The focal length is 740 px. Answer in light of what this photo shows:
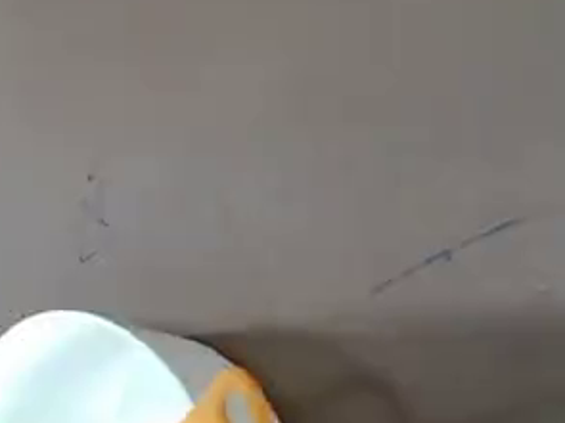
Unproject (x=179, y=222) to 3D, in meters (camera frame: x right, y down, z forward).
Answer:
(-0.033, 0.004, 0.237)

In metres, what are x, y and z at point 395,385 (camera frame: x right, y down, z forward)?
(0.029, 0.046, 0.194)

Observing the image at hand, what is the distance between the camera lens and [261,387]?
8.49 inches

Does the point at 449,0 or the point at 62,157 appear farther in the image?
the point at 62,157

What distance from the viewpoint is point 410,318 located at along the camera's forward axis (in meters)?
0.193

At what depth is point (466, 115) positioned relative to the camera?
0.617 feet

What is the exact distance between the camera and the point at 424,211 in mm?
193

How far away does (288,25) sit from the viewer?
21.8 centimetres

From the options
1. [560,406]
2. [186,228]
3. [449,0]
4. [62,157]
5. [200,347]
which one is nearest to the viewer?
[560,406]

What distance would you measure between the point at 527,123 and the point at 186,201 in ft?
0.344

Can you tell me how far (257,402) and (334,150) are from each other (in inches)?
2.84

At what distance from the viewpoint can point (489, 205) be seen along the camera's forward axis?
7.23 inches

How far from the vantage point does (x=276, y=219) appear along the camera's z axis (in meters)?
0.217

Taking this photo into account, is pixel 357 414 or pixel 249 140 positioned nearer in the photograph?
pixel 357 414

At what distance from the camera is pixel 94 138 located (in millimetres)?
261

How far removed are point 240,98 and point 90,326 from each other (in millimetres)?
81

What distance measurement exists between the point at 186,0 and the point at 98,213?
77mm

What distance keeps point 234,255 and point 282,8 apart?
0.073 meters

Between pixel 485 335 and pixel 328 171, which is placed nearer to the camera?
pixel 485 335

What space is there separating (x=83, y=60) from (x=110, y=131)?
30mm

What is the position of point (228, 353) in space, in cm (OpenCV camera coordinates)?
(-1.7, 4.3, 22.3)

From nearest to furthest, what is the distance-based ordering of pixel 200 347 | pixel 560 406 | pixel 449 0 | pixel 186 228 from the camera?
pixel 560 406
pixel 449 0
pixel 200 347
pixel 186 228

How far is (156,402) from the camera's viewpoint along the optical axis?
228 millimetres
